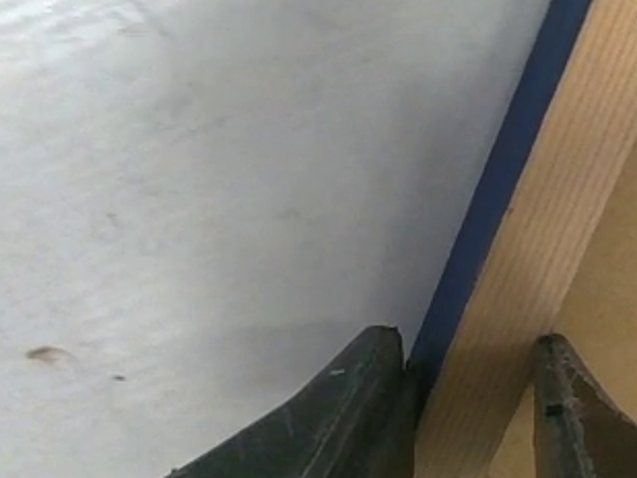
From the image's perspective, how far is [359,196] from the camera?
146 mm

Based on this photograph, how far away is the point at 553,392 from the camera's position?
108 mm

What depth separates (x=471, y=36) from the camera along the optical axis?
0.449 ft

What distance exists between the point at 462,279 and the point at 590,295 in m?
0.027

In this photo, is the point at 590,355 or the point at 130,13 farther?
the point at 590,355

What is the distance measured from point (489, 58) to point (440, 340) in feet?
0.150

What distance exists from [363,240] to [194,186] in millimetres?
28

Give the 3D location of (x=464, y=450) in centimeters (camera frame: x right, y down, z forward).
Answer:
(2.5, 3.5, 14.7)

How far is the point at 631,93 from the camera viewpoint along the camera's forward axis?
12.6cm

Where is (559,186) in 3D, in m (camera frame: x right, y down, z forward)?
(0.036, -0.008, 0.130)

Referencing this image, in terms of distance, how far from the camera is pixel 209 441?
16.3 cm

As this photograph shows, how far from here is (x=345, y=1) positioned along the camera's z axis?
0.441 feet

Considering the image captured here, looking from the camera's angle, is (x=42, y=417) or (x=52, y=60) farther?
(x=42, y=417)

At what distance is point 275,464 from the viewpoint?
0.294 ft

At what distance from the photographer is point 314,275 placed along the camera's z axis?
15.1 centimetres

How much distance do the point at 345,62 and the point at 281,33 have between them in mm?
10

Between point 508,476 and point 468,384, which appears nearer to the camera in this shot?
point 468,384

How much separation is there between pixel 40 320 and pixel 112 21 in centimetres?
4.9

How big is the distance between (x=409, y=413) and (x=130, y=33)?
0.069 m

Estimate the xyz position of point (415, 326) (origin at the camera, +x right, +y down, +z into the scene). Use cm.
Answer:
(1.7, 1.5, 15.6)

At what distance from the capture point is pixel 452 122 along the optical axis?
14.2cm
